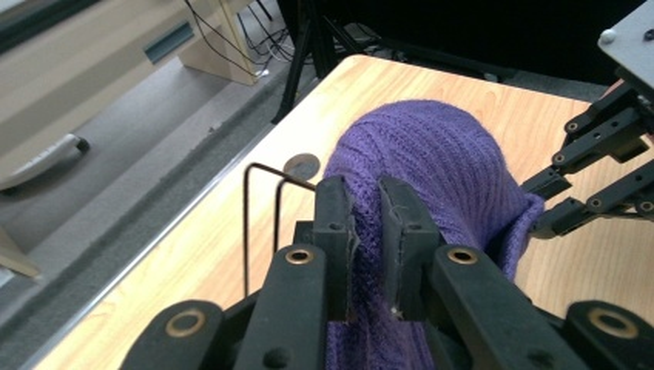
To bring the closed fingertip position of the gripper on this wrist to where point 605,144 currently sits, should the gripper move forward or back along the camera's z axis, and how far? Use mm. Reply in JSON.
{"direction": "forward", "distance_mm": 89}

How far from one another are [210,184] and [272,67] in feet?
2.406

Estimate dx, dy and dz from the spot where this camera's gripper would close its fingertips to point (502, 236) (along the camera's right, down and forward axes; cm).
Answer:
(8.7, 2.1, 7.1)

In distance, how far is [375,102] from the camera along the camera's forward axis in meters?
0.482

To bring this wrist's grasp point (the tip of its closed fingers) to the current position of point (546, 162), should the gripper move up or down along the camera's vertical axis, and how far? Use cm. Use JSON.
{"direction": "up", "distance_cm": 3.3}

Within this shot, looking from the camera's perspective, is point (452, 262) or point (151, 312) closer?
point (452, 262)

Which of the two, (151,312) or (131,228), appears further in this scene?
(131,228)

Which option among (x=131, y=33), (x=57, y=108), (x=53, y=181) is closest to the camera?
(x=57, y=108)

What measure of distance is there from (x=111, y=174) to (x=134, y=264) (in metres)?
0.482

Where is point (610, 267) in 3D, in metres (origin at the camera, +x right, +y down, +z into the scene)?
(0.248, 0.072, 0.291)

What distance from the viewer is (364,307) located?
95 mm

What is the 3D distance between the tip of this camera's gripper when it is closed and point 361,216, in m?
0.011

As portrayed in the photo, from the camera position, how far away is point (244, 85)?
1.601 m

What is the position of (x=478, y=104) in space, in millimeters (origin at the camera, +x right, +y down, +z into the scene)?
(201, -108, 442)

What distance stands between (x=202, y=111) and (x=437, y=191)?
155.8 cm

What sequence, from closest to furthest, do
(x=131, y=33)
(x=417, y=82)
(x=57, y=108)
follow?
(x=417, y=82)
(x=57, y=108)
(x=131, y=33)

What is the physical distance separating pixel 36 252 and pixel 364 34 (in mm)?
1597

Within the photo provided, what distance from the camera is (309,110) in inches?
19.62

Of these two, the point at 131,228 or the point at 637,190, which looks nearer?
the point at 637,190

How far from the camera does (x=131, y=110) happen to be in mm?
1643

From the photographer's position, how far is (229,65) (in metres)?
1.564

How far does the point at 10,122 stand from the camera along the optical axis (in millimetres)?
951

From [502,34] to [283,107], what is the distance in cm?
84.4

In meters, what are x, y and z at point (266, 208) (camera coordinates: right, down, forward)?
(-0.073, 0.028, 0.400)

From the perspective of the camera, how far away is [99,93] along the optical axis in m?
1.102

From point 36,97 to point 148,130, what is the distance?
0.546m

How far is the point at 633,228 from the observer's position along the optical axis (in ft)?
1.008
